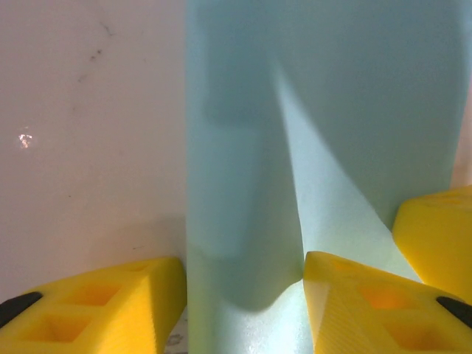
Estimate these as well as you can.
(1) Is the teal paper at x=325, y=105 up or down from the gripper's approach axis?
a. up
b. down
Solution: a. up
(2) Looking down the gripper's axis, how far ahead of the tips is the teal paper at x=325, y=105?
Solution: 10 mm.
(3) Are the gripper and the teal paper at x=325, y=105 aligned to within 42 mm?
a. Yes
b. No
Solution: b. No
